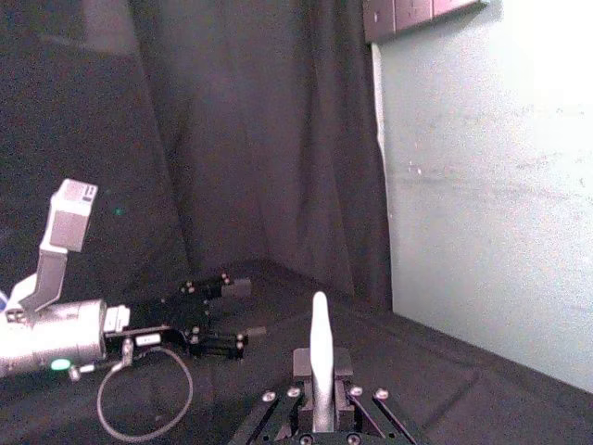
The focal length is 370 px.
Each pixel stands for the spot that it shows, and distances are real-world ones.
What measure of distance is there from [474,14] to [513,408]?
0.652m

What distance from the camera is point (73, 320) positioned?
1.075ft

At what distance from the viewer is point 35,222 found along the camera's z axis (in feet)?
2.257

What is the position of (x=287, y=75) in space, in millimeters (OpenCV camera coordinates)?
(-18, -335, 824)

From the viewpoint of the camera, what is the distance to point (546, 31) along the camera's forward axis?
584mm

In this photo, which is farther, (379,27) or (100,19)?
(379,27)

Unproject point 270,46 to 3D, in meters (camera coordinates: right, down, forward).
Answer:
(-0.056, -0.387, 0.796)

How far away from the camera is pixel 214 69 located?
0.771 m

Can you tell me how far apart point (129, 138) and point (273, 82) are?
0.333 metres

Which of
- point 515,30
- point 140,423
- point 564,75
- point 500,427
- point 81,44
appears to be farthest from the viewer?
point 81,44

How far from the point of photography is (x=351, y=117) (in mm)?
865

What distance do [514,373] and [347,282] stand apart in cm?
58.1

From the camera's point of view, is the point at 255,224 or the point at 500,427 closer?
the point at 500,427

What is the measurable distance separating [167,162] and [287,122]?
0.937 feet

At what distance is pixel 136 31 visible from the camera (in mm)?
698

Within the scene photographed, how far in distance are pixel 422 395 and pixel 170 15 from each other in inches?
30.66

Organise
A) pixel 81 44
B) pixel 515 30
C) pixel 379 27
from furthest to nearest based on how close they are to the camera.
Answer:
pixel 379 27 > pixel 81 44 > pixel 515 30

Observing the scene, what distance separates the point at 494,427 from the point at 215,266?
2.189ft

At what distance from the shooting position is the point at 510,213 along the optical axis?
69.0 centimetres

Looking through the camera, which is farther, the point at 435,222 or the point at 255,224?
the point at 255,224

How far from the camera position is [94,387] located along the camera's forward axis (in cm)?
46.7

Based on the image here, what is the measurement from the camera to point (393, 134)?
872 mm

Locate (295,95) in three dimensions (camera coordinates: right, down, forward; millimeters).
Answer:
(-2, -294, 840)
